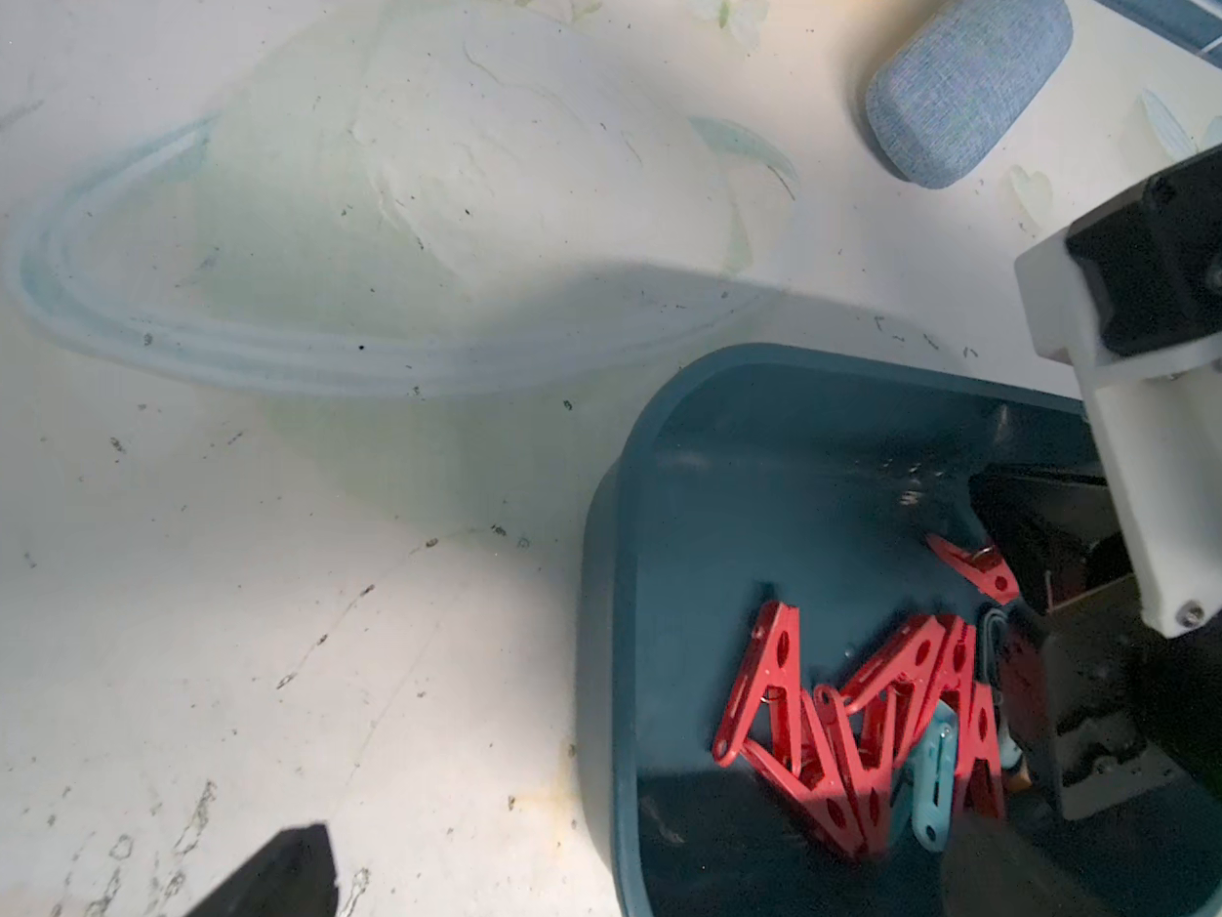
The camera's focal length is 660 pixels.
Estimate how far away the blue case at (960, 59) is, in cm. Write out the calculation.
Real span ≈ 5.9 cm
Edges: (926, 24), (1017, 116)
Apparent span = √((1017 − 926)² + (116 − 24)²) = 129 px
Distance from the camera = focal length × real span / apparent span = 660 × 5.9 / 129 = 30.2 cm
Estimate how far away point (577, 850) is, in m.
0.207
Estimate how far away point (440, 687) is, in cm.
20.0
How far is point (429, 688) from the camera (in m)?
0.199
